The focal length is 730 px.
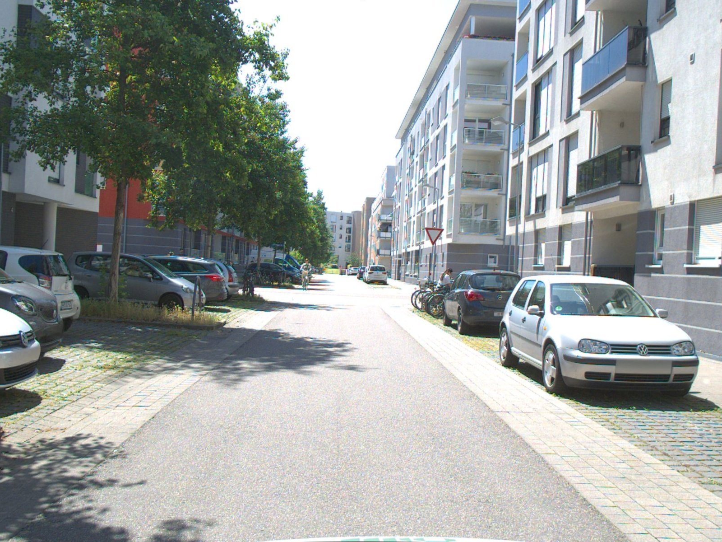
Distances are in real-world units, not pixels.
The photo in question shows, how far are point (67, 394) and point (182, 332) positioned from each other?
7281 millimetres

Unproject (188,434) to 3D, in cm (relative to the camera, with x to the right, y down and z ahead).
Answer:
(-151, 136, 639)

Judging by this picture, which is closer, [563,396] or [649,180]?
[563,396]

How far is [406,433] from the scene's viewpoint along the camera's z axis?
263 inches

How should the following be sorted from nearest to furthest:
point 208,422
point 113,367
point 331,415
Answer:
point 208,422 < point 331,415 < point 113,367

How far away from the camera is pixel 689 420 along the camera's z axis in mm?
7464

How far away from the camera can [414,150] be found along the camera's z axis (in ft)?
241

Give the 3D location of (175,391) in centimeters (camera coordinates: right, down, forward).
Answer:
(-215, 133, 846)

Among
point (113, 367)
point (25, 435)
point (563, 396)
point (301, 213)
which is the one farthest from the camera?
point (301, 213)

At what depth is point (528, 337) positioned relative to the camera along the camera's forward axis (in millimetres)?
10563

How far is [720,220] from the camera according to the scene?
48.4 ft

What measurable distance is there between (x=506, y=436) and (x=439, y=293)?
51.8 feet

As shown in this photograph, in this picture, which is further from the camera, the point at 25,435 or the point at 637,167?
the point at 637,167

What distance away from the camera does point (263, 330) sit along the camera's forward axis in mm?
16580

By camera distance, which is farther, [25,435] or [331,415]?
[331,415]

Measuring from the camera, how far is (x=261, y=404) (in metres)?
7.78

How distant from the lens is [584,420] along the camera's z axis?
740cm

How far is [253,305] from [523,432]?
19678mm

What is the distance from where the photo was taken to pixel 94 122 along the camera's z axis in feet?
52.7

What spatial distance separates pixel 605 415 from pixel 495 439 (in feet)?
6.63

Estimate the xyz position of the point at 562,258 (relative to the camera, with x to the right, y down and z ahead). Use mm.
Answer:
(6853, -422, 24866)

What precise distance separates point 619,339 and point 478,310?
325 inches

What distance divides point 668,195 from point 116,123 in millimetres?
12557
